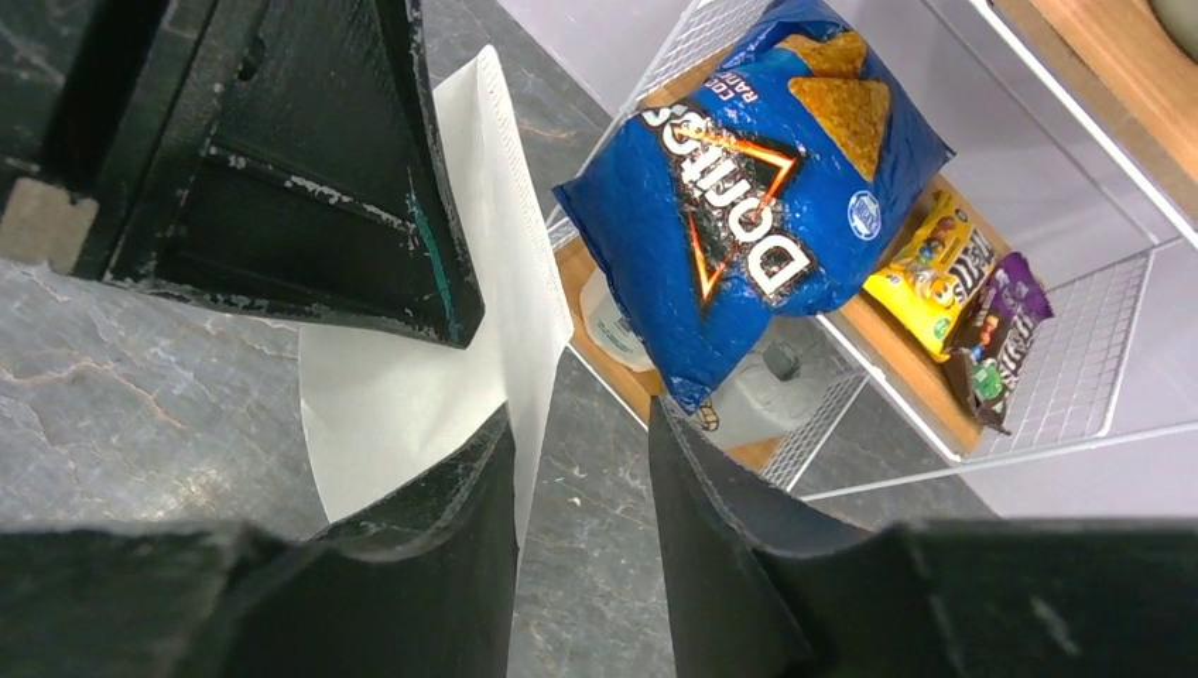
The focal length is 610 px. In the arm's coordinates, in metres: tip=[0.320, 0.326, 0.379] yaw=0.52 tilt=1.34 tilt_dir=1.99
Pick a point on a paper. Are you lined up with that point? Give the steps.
Paper: at (401, 394)
Where the gripper would land if it went straight down: (407, 553)
Offset right in the picture ≈ -0.041 m
Offset up in the picture ≈ 0.009 m
Picture right, in the arm's axes = (cos(yaw), sin(yaw)) = (cos(0.52), sin(0.52)) = (0.868, 0.497)
Picture up, in the arm's axes = (-sin(yaw), cos(yaw)) = (-0.497, 0.868)
Move = offset right · picture right + offset up · picture up = -0.041 · (0.868, 0.497) + 0.009 · (-0.497, 0.868) = (-0.040, -0.013) m
New position = tip + move = (0.320, 0.326) + (-0.040, -0.013) = (0.280, 0.313) m
Distance to move = √((-0.040)² + (-0.013)²) = 0.042 m
Lined up (within 0.02 m)? 0.042 ≥ 0.02, so no
